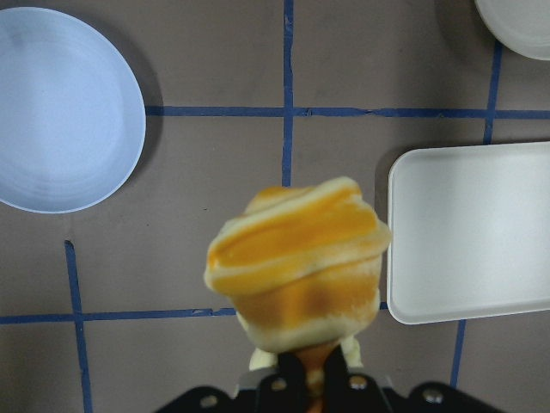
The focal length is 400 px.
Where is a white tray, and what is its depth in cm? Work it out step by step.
Location: (468, 215)
Endpoints: (468, 147), (468, 317)
Size in the image = 317 - 147 = 170 px
Actual size: about 22.3 cm
Depth = focal length * actual size / size in the image = 400 * 22.3 / 170 = 52.5 cm
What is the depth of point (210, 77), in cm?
42.2
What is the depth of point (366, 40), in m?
0.428
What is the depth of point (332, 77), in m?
0.433
